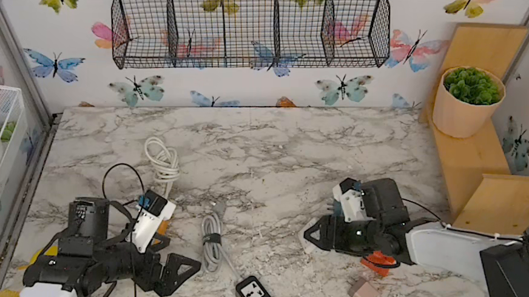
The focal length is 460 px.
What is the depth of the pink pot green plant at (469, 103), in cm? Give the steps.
Edges: (461, 138), (477, 68)
Physical size ≈ 16.2 cm
Apparent size = sqrt((477 - 461)^2 + (138 - 68)^2) = 72 px
Distance from the camera = focal length * physical size / apparent size = 460 * 16.2 / 72 = 103.5 cm
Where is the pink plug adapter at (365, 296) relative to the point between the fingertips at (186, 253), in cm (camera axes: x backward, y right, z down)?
-10.2, 33.9, 10.4
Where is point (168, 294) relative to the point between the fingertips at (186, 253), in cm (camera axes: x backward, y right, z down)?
9.3, -1.7, 4.4
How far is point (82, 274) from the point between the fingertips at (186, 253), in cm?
24.1
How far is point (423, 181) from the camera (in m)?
1.100
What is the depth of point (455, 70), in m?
1.057
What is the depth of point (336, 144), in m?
1.175
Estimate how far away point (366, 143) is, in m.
1.175
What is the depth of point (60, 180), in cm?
110.5
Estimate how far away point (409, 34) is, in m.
1.098
